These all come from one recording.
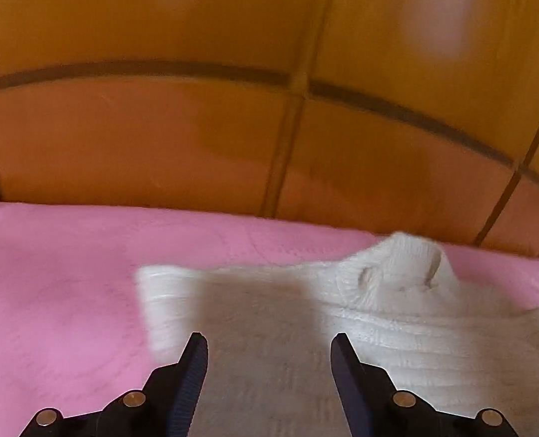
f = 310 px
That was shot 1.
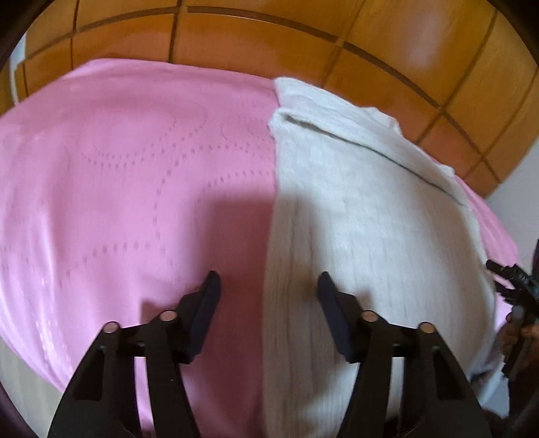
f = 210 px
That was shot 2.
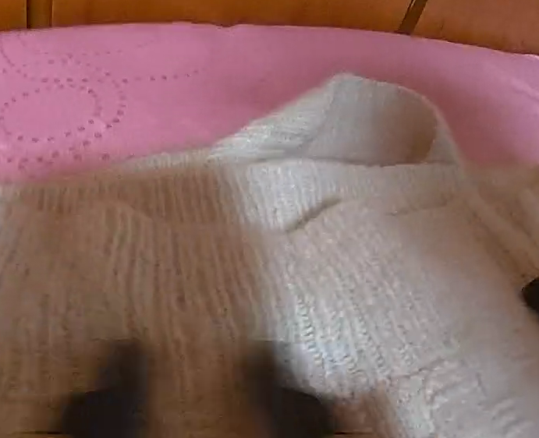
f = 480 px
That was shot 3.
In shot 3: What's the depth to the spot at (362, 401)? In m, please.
0.129
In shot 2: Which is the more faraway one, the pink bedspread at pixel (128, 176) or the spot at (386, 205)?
spot at (386, 205)
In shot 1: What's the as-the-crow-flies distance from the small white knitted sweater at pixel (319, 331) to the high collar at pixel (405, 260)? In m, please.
0.141
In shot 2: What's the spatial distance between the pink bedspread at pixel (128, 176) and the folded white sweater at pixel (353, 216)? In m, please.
0.183
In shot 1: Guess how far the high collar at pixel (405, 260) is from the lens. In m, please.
0.288
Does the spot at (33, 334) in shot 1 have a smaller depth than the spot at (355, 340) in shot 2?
no
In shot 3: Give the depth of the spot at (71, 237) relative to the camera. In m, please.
0.152
